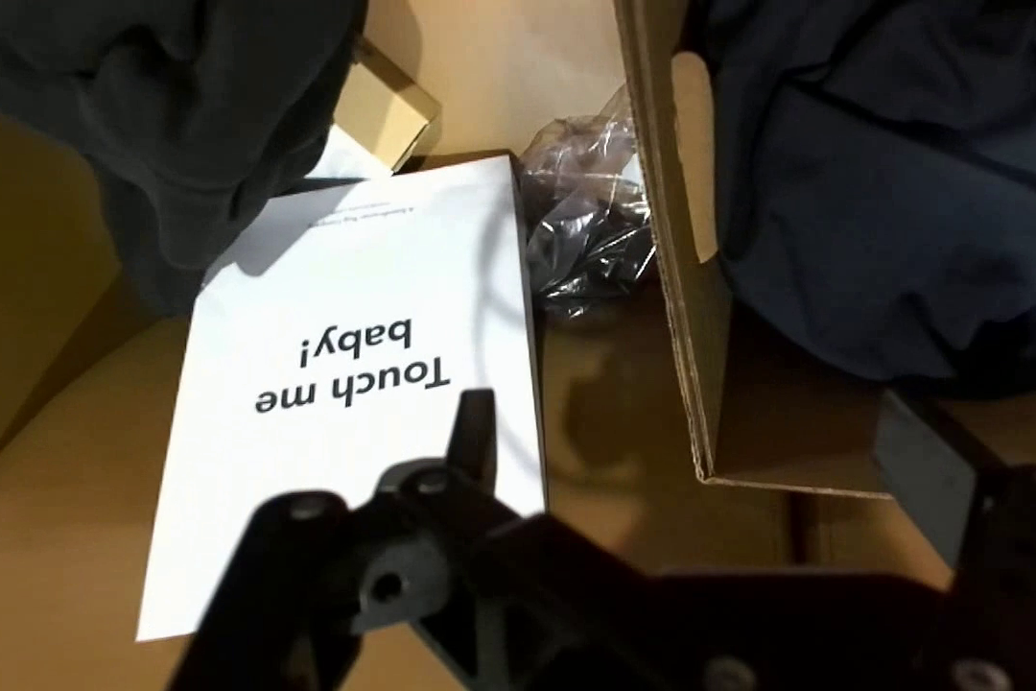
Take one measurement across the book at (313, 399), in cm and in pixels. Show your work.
True size ~ 23.6 cm
Endpoints: (171, 426), (535, 359)
Size in pixels = sqrt((535 - 171)**2 + (426 - 359)**2) = 370 px
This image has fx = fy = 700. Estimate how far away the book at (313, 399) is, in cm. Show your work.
Distance = focal length * true size / size in pixels = 700 * 23.6 / 370 = 44.6 cm
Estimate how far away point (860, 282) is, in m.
0.350
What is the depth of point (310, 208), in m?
0.520
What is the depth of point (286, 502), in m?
0.107
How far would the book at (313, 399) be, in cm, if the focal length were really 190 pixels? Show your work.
Distance = focal length * true size / size in pixels = 190 * 23.6 / 370 = 12.1 cm
